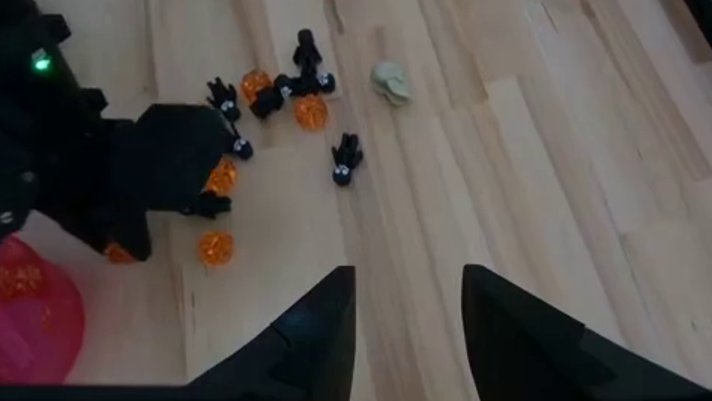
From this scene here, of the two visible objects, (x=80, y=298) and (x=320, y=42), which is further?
(x=320, y=42)

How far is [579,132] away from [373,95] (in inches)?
5.57

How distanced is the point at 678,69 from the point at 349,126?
229mm

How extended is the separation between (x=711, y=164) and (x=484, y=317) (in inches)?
11.86

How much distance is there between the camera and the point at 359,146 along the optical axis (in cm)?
33.9

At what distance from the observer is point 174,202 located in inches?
9.26

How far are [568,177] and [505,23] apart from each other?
0.416 feet

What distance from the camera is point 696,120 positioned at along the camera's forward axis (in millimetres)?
320

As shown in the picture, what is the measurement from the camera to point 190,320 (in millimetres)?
311

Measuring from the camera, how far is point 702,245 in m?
0.29

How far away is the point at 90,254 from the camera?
1.092 ft

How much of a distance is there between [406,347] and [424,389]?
0.03 metres

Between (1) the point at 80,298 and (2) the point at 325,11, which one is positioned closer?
(1) the point at 80,298

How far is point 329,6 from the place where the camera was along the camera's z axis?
382 millimetres

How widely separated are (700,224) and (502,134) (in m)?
0.13

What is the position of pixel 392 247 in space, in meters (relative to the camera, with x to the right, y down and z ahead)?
(0.023, 0.029, 0.313)

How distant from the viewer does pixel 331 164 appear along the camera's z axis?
0.34 m

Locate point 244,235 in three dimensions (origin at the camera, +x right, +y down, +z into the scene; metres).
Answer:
(-0.074, 0.023, 0.326)

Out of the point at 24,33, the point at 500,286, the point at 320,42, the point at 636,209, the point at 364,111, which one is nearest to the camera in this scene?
the point at 500,286

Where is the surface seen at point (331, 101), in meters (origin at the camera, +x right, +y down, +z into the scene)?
(-0.018, -0.071, 0.353)

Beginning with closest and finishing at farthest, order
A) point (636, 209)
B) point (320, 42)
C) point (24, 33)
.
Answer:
point (24, 33), point (636, 209), point (320, 42)

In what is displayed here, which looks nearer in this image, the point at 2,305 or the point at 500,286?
the point at 500,286

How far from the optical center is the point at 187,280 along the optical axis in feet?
1.05
